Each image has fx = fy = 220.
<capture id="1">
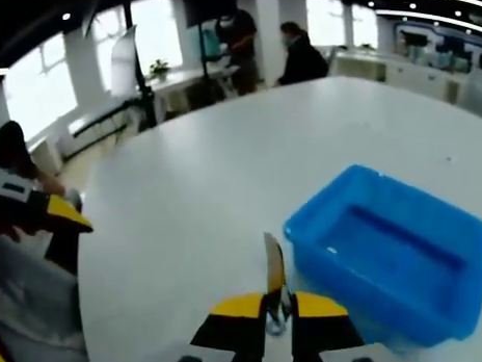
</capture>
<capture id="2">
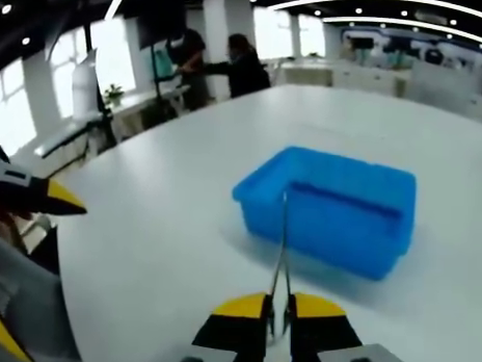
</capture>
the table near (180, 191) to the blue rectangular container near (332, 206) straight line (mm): 225
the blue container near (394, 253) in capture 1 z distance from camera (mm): 170
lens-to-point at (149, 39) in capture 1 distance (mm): 3142
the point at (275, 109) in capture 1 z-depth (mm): 577
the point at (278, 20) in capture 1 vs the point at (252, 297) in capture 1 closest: point at (252, 297) in capture 1
